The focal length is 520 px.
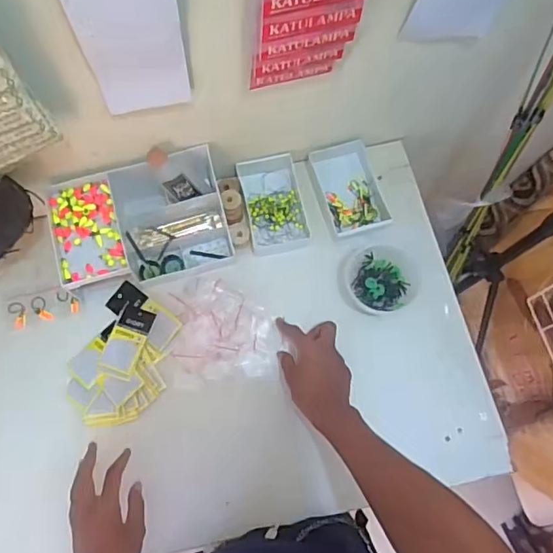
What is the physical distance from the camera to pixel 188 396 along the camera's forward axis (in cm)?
68.7

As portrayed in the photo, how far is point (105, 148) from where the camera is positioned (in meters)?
0.642

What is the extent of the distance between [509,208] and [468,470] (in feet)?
2.212

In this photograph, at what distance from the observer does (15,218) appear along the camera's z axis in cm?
59.8

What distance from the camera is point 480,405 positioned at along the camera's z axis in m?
0.707

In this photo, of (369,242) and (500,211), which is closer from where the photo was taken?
(369,242)

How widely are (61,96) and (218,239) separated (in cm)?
28.7

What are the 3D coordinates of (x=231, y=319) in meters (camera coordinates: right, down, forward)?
(-0.065, 0.061, 0.729)

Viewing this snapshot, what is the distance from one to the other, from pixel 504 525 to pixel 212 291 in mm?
1051

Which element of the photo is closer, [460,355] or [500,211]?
[460,355]

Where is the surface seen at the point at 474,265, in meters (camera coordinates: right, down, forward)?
(0.387, -0.021, 1.075)

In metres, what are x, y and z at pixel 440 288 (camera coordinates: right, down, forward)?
(0.220, 0.018, 0.732)

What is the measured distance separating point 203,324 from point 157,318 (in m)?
0.065

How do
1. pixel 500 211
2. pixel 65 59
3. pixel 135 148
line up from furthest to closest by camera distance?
pixel 500 211, pixel 135 148, pixel 65 59

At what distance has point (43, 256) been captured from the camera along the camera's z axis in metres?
0.719

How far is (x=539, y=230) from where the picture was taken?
879 mm

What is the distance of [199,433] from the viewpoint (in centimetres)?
67.7

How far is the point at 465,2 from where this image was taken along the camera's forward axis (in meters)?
0.574

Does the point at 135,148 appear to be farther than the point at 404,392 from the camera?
No

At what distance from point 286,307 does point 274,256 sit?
7.5cm

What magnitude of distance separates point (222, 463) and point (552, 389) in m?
0.840

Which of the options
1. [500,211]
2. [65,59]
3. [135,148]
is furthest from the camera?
[500,211]

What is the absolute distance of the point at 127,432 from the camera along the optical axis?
0.658 m
